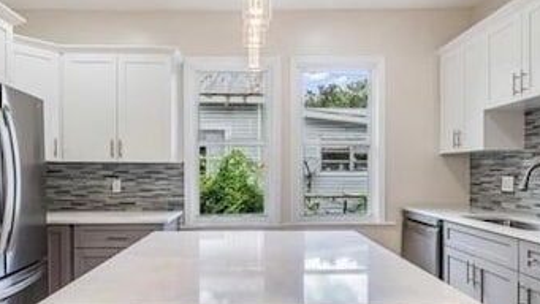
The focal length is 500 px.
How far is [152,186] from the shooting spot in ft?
14.1

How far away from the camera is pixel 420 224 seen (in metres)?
3.98

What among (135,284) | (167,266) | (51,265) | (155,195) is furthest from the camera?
(155,195)

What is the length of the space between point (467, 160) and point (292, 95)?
5.37 feet

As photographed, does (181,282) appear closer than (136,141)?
Yes

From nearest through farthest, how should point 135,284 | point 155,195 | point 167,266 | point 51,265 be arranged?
point 135,284 → point 167,266 → point 51,265 → point 155,195

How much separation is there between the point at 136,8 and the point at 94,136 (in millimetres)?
1173

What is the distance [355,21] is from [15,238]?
3.19m

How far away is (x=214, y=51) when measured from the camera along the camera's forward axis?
4.36m

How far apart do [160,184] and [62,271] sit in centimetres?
114

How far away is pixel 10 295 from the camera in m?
2.52

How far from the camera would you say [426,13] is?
4.43 m

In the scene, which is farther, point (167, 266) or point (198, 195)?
point (198, 195)

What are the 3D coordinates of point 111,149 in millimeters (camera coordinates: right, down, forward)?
(-1256, -17, 3942)

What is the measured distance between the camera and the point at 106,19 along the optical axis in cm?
431

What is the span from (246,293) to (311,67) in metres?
3.32

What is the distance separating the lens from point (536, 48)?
2940 mm

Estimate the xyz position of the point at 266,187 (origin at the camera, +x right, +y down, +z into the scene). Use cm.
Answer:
(-3, 32, 440)

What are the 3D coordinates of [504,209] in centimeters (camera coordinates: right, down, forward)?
(179, 45, 386)

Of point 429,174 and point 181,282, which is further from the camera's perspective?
point 429,174

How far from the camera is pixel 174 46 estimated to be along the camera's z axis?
433 cm

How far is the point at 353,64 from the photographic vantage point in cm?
445

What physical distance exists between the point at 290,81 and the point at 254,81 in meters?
0.32
